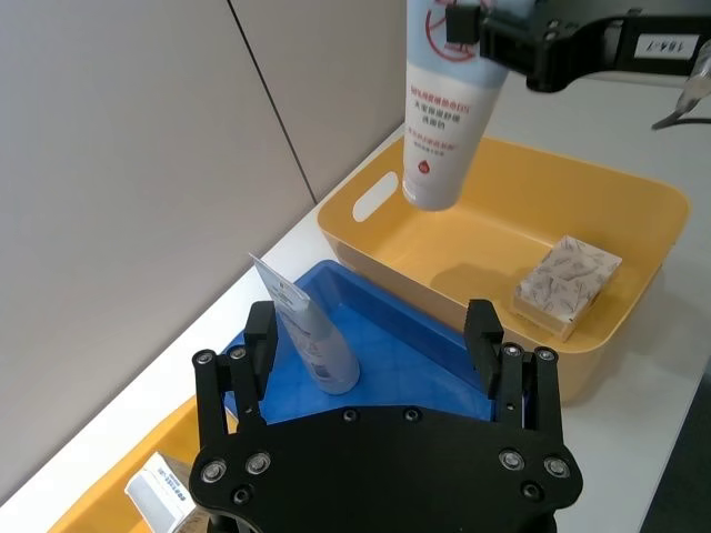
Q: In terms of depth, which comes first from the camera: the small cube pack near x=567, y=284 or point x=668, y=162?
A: The small cube pack near x=567, y=284 is in front.
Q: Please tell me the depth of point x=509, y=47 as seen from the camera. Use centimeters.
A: That's 19.7 centimeters.
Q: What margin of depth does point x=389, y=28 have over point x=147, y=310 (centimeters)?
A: Point x=389, y=28 sits 17.6 centimeters further back.
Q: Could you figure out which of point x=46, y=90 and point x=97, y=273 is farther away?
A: Point x=97, y=273 is further.
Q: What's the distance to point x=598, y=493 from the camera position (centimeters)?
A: It's about 35.3 centimeters away.
